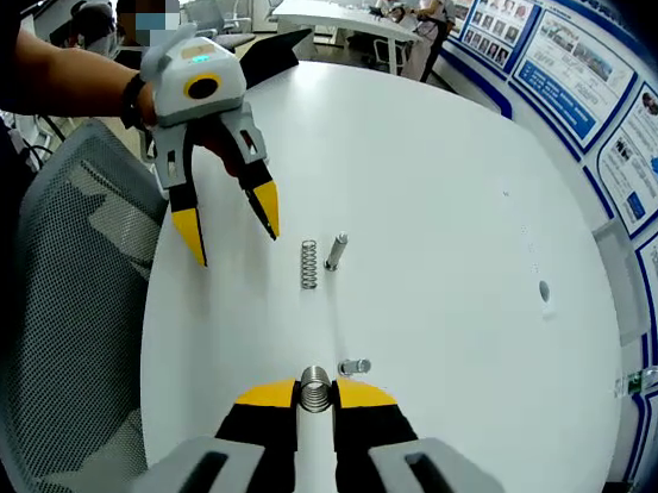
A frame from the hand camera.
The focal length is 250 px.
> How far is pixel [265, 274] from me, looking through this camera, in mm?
Roughly 254mm
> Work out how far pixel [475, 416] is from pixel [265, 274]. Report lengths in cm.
Roughly 29.6cm
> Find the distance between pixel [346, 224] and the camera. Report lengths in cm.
Roughly 30.2cm
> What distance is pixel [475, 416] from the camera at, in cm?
Roughly 20.8cm
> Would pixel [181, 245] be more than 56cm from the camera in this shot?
No
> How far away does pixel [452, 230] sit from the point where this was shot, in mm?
Roughly 332mm
